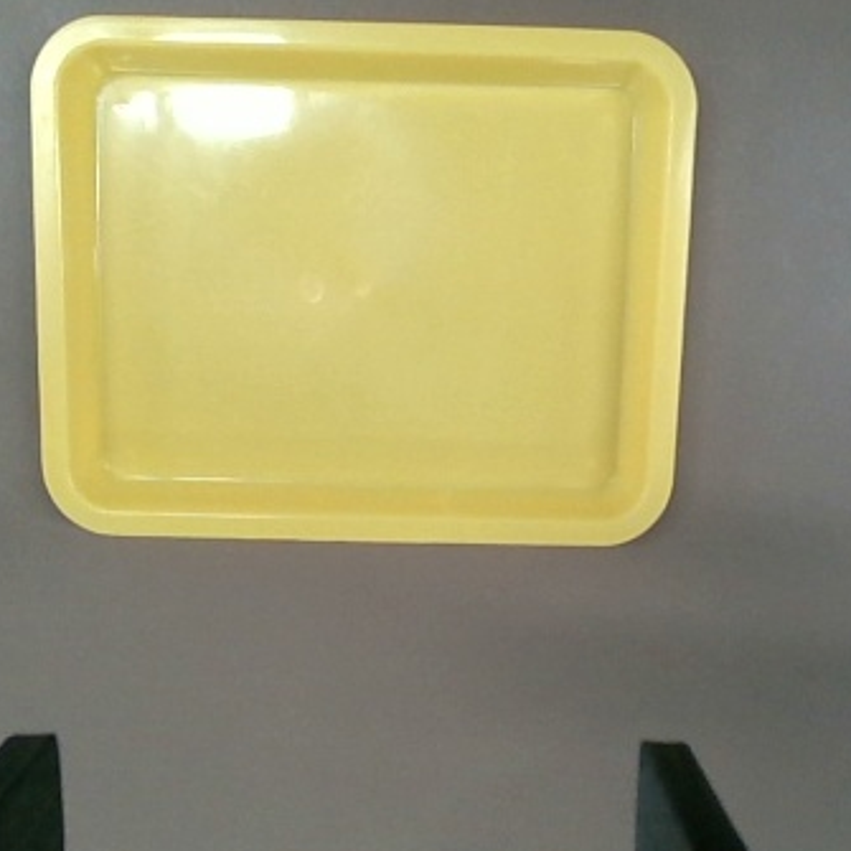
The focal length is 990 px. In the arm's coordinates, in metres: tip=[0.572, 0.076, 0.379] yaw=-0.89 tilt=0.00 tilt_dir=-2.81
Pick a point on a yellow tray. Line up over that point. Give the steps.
Yellow tray: pixel (361, 268)
Spot straight below the gripper: (397, 431)
Error right in the picture ≈ -0.018 m
Error up in the picture ≈ 0.089 m
Picture right, in the arm's axes = (cos(yaw), sin(yaw)) = (cos(-0.89), sin(-0.89)) = (0.629, -0.777)
Picture up, in the arm's axes = (-sin(yaw), cos(yaw)) = (0.777, 0.629)
Move = error right · picture right + error up · picture up = -0.018 · (0.629, -0.777) + 0.089 · (0.777, 0.629) = (0.058, 0.070) m
Goal = tip + move = (0.572, 0.076) + (0.058, 0.070) = (0.630, 0.146) m
Length of the move = √(0.058² + 0.070²) = 0.091 m
Lined up already (within 0.02 m)? 0.091 ≥ 0.02, so no
